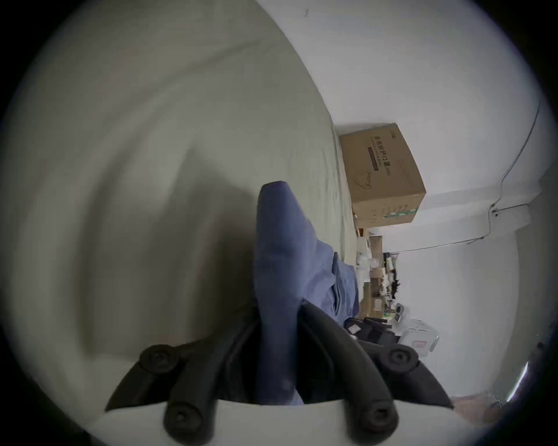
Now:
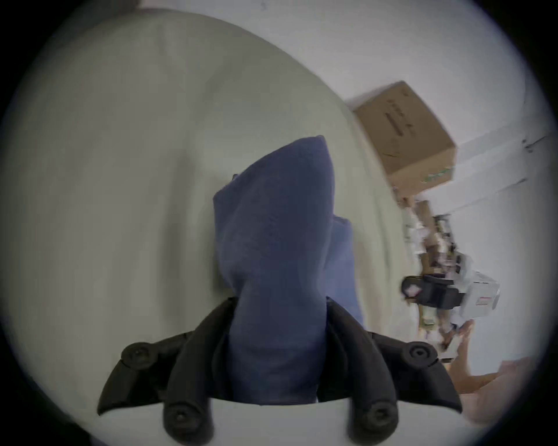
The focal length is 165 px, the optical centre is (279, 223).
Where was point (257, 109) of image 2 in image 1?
[262, 87]
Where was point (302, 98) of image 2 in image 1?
[302, 102]
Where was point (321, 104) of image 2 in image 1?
[316, 115]
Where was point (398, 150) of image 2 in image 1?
[369, 182]
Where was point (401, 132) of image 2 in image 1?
[377, 167]
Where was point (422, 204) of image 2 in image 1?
[376, 238]
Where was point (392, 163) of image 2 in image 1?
[359, 193]
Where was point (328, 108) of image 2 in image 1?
[320, 122]
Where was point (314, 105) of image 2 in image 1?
[309, 113]
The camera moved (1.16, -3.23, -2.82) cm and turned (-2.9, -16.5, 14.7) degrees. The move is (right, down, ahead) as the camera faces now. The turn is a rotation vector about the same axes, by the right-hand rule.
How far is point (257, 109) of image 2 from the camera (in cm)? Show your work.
Same point in image 1: (262, 87)
Lens distortion: too large to triangulate
Depth ≈ 22.5 cm
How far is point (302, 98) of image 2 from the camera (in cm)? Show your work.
Same point in image 1: (302, 102)
Lens distortion: too large to triangulate
Depth ≈ 36.6 cm
